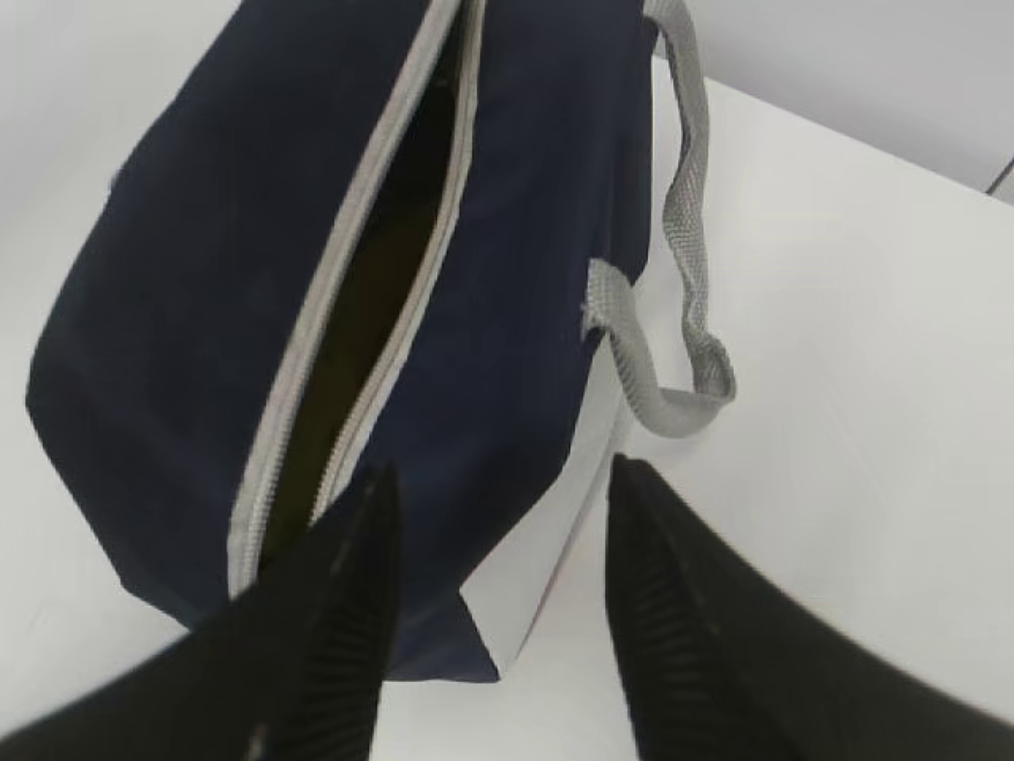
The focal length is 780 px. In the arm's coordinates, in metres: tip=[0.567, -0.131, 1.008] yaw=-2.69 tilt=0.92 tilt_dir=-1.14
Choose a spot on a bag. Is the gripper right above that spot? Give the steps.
Bag: pixel (460, 194)
Spot straight below the gripper: (479, 670)
Gap right in the picture ≈ -0.008 m
Gap up in the picture ≈ 0.105 m
Picture right, in the arm's axes = (cos(yaw), sin(yaw)) = (cos(-2.69), sin(-2.69)) = (-0.900, -0.436)
Picture up, in the arm's axes = (-sin(yaw), cos(yaw)) = (0.436, -0.900)
Move = gap right · picture right + gap up · picture up = -0.008 · (-0.900, -0.436) + 0.105 · (0.436, -0.900) = (0.053, -0.091) m
Goal = tip + move = (0.567, -0.131) + (0.053, -0.091) = (0.620, -0.222) m
Distance to move = √(0.053² + (-0.091)²) = 0.105 m
Lined up (within 0.02 m)? 0.105 ≥ 0.02, so no
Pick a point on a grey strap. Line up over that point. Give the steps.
Grey strap: pixel (674, 413)
Spot straight below the gripper: (479, 670)
Gap right in the picture ≈ 0.057 m
Gap up in the picture ≈ 0.059 m
Picture right, in the arm's axes = (cos(yaw), sin(yaw)) = (cos(-2.69), sin(-2.69)) = (-0.900, -0.436)
Picture up, in the arm's axes = (-sin(yaw), cos(yaw)) = (0.436, -0.900)
Move = gap right · picture right + gap up · picture up = 0.057 · (-0.900, -0.436) + 0.059 · (0.436, -0.900) = (-0.026, -0.078) m
Goal = tip + move = (0.567, -0.131) + (-0.026, -0.078) = (0.541, -0.209) m
Distance to move = √((-0.026)² + (-0.078)²) = 0.082 m
Lined up already (within 0.02 m)? 0.082 ≥ 0.02, so no
